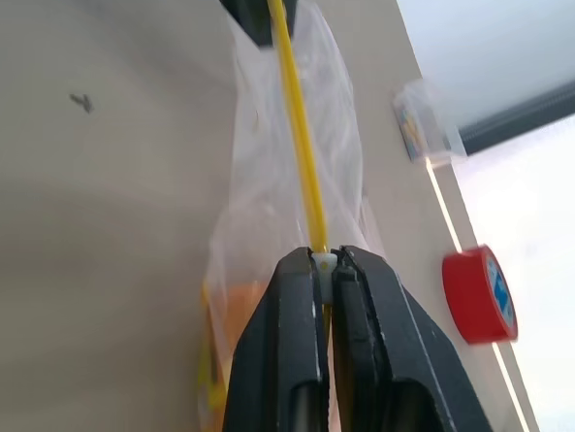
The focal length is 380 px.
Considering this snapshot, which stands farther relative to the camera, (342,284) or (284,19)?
(284,19)

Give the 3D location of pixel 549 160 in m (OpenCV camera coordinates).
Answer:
(0.535, -0.113, 0.768)

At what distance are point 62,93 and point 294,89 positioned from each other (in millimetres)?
94

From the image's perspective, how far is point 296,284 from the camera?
0.238 feet

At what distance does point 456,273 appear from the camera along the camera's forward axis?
421mm

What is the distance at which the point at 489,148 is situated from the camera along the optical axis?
84.2 cm

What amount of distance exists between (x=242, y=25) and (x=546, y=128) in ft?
2.861

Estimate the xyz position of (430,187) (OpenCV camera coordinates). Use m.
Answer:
(0.189, -0.037, 0.504)

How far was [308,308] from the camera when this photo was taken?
0.067m

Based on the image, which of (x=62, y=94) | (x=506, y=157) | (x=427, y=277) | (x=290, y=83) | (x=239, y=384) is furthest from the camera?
(x=506, y=157)

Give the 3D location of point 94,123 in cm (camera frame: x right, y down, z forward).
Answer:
(-7.4, -3.5, 14.5)

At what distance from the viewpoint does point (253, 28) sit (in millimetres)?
118

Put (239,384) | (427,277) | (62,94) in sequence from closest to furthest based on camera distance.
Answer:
(239,384) < (62,94) < (427,277)

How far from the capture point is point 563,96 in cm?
77.7

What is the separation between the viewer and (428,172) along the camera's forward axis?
511 mm

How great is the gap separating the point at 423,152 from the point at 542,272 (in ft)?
1.520

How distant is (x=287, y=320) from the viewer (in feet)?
0.211

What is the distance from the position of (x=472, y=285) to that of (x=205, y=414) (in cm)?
35.2

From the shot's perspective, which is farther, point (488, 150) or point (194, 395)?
point (488, 150)

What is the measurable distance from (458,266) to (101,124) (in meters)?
0.394

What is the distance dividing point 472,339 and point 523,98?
2.147ft

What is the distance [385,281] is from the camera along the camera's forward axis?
7.4 centimetres

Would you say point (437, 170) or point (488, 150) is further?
point (488, 150)
